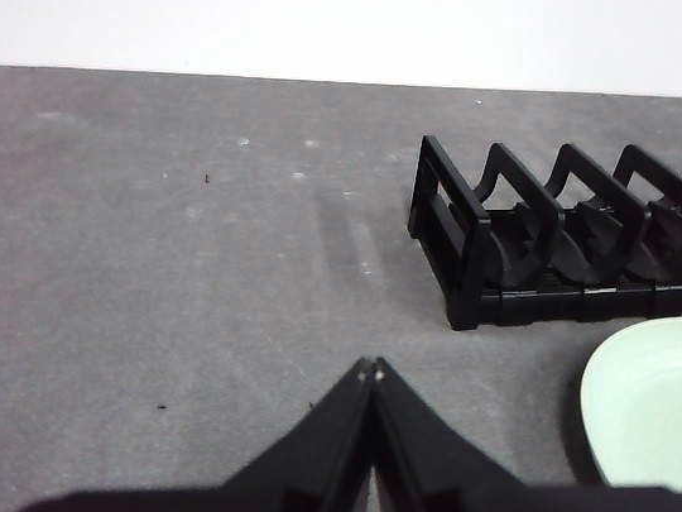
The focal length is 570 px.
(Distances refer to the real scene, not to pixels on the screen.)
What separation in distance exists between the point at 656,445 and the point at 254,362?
0.696 ft

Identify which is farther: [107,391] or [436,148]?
[436,148]

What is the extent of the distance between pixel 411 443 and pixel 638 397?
0.27 meters

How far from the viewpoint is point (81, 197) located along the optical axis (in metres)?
0.44

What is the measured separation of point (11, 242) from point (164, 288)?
11.3 centimetres

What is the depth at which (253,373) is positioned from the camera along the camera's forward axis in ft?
1.00

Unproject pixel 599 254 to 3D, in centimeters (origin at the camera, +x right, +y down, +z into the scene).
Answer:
(18.5, -0.1, 40.3)

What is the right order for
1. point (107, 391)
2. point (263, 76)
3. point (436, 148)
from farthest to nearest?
1. point (263, 76)
2. point (436, 148)
3. point (107, 391)

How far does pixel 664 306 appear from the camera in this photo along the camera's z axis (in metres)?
0.37

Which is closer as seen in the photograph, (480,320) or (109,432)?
(109,432)

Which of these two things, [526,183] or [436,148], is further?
[436,148]

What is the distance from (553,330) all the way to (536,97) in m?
0.47

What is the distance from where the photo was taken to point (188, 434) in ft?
0.89

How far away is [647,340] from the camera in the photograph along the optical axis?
323 millimetres

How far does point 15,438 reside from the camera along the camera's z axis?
26.4 centimetres

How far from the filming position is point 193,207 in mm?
442

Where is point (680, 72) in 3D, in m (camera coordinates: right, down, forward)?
(0.470, -0.254, 0.778)

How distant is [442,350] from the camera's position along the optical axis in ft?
1.09

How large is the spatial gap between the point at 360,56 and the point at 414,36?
0.236 ft

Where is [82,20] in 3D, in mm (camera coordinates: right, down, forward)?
(-291, -265, 669)

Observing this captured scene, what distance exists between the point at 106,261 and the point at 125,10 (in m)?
0.41

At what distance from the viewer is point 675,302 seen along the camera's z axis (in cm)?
36.9

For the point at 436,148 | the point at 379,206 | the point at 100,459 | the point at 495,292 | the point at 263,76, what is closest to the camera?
the point at 100,459
